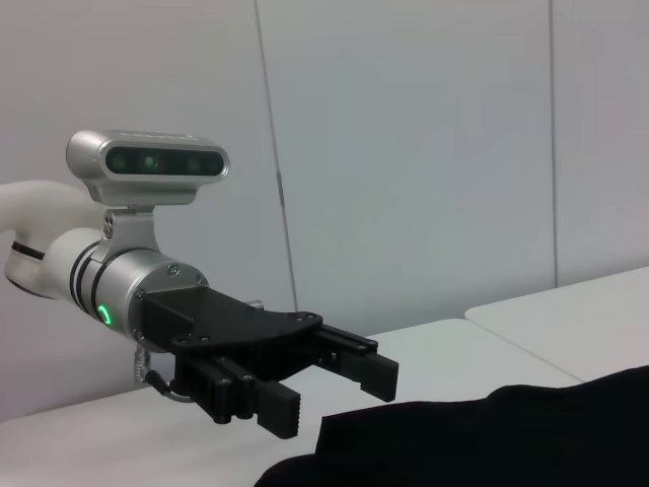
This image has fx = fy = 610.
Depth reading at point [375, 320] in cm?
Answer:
around 89.3 cm
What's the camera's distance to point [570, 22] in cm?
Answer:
around 86.5 cm
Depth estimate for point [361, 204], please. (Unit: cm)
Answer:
around 84.9 cm
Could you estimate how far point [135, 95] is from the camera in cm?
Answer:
around 74.2 cm
